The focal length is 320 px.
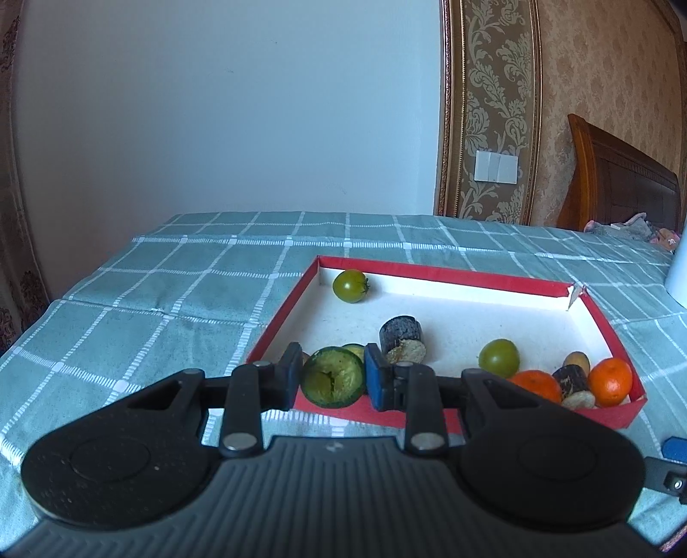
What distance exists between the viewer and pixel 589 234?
2.024 feet

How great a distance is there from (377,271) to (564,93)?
1177mm

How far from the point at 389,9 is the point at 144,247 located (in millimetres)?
824

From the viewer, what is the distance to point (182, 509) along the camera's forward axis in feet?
0.125

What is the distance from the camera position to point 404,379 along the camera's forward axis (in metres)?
0.098

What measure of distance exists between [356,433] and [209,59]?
0.842 metres

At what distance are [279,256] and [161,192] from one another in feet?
1.698

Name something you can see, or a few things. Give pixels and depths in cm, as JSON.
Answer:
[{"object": "red tray", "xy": [275, 331], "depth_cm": 25.0}]

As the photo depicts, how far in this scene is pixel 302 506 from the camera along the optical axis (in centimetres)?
4.3

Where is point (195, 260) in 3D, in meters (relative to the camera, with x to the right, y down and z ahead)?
(-0.199, -0.017, 0.432)

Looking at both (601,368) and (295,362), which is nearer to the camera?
(295,362)

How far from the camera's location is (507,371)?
212 mm

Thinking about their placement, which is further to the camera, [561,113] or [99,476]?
[561,113]

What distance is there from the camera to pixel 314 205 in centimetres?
84.8

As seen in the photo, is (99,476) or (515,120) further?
(515,120)

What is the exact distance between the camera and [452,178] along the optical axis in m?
0.817

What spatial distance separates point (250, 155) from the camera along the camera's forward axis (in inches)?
29.94

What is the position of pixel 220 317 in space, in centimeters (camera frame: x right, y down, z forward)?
(-11.6, 4.6, 31.0)
